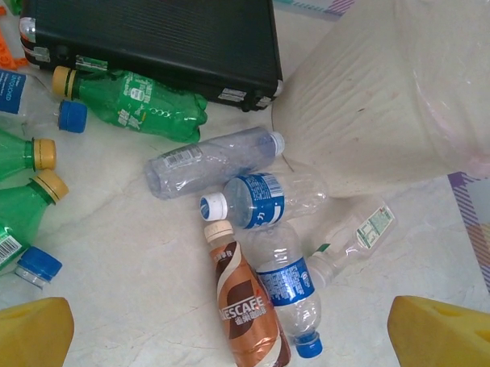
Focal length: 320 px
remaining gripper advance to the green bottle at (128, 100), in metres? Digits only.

0.266

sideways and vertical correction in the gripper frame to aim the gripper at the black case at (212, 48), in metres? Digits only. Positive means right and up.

(-0.017, 0.064)

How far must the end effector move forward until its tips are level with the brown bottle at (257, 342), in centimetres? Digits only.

14.9

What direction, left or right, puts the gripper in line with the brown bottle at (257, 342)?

right

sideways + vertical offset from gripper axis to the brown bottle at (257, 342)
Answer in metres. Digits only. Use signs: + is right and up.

(0.030, -0.196)

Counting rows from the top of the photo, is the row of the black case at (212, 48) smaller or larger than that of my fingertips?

Smaller

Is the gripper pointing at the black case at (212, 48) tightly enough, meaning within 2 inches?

No

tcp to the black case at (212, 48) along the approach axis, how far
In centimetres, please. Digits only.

34.9

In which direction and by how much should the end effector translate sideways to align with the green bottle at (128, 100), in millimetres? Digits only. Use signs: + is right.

-101

